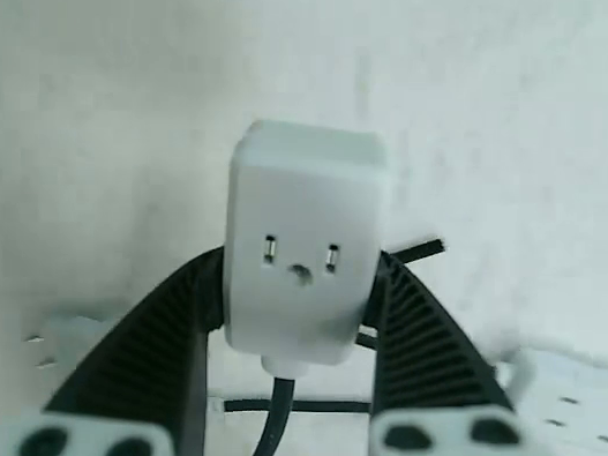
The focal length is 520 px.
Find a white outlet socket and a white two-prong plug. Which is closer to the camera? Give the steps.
White outlet socket: at (305, 238), depth ≈ 11.2 cm
White two-prong plug: at (57, 338), depth ≈ 23.4 cm
Depths: 11.2 < 23.4
Answer: white outlet socket
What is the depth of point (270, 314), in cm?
12.1
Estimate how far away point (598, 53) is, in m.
0.18
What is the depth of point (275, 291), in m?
0.12
